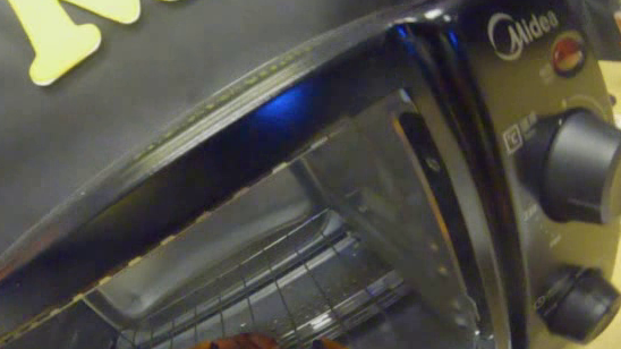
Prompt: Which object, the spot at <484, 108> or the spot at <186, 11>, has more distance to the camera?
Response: The spot at <186, 11>.

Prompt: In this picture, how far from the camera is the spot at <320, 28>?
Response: 472 millimeters.

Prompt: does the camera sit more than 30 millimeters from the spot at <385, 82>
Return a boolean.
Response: True

